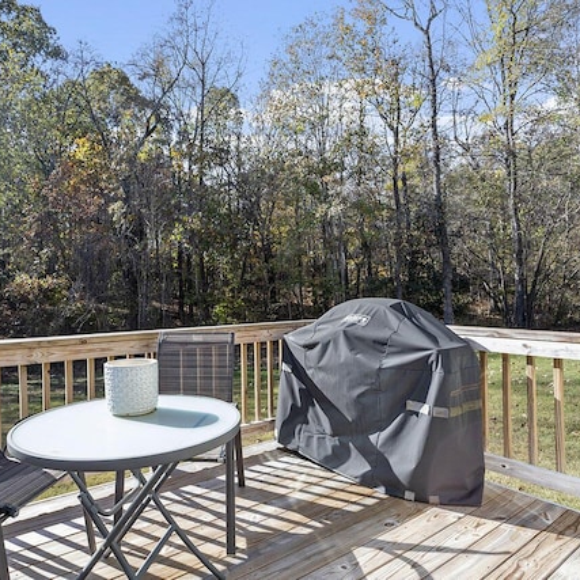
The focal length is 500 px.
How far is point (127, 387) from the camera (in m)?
1.863
